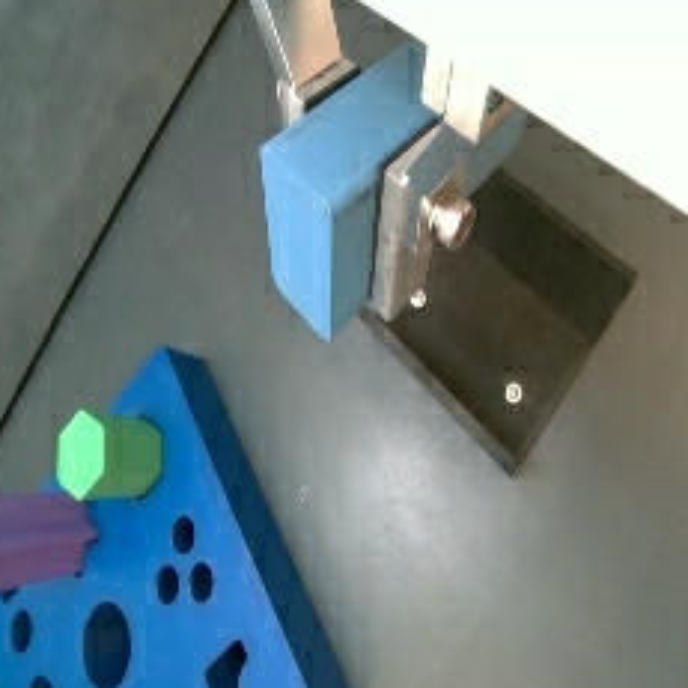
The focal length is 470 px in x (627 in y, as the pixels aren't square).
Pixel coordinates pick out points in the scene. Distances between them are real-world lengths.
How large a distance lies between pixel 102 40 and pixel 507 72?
1.385 feet

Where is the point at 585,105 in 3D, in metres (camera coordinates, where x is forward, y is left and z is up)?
(0.068, -0.035, 0.026)

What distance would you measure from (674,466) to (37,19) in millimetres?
513

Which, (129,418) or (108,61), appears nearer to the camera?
(129,418)

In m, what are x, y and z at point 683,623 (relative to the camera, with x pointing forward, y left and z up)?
(0.253, -0.181, -0.112)

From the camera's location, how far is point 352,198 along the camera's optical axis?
0.116 metres

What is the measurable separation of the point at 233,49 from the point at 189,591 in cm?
34.0

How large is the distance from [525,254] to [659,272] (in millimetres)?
77

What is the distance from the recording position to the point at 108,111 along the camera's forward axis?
1.323 ft

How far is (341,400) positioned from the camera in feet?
1.097

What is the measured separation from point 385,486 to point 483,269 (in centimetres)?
12.6

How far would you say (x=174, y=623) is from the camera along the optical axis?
29.6 cm

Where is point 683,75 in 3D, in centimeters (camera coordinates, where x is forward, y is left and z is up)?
(5.8, -4.1, 2.5)

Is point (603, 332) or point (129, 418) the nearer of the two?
point (603, 332)

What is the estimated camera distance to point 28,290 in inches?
16.41

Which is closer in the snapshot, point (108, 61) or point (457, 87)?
point (457, 87)

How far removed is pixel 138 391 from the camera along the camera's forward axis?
0.333 m

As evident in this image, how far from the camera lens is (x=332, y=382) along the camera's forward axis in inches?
13.32

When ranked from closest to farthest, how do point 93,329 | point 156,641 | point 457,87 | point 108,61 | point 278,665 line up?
point 457,87 < point 278,665 < point 156,641 < point 108,61 < point 93,329

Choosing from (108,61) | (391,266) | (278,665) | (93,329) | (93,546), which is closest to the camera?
(391,266)

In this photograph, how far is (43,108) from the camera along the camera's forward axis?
0.385 m

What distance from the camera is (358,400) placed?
0.330m

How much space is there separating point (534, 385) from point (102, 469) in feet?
0.862
